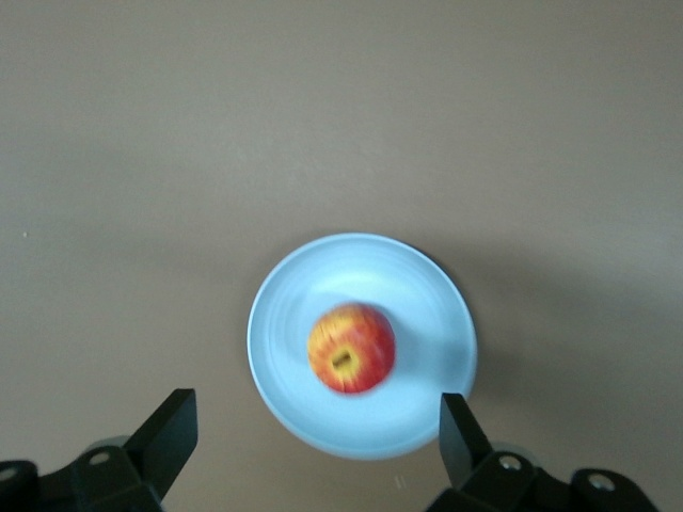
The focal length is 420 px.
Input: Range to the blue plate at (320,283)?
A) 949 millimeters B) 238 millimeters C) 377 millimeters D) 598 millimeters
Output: C)
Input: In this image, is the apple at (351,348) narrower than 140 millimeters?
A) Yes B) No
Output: A)
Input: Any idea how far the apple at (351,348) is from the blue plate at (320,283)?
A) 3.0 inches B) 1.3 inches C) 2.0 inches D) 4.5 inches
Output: A)
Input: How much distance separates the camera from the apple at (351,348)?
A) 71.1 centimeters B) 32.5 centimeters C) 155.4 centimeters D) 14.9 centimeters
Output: B)
